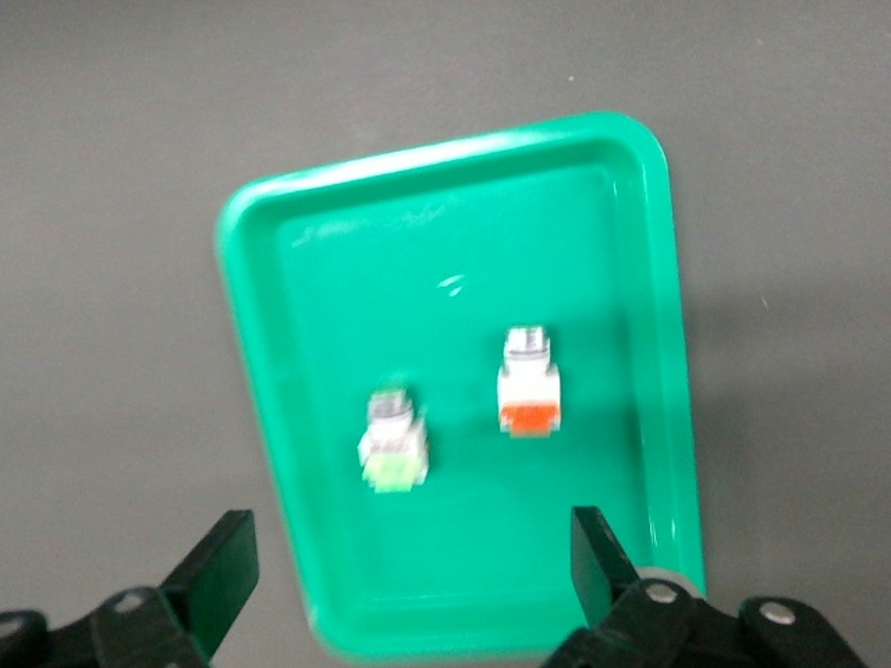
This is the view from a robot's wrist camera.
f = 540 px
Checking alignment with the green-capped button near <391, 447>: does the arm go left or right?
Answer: Left, no doubt.
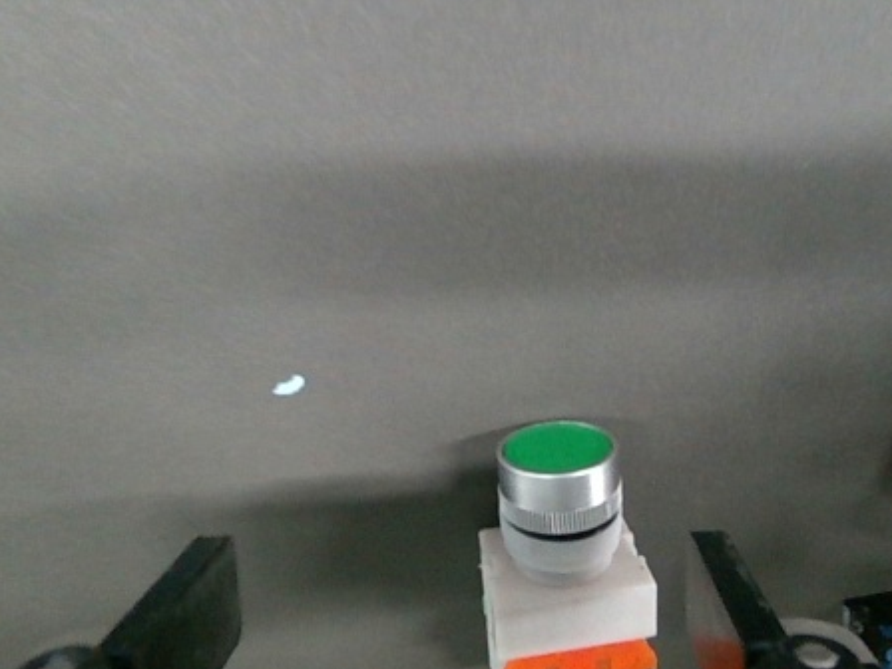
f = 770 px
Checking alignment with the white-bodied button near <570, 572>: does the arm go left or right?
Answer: Right, no doubt.
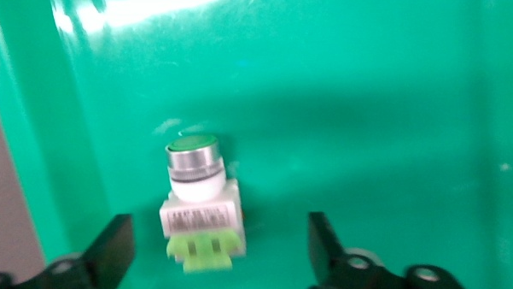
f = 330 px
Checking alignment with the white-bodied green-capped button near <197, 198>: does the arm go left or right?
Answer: Left, no doubt.
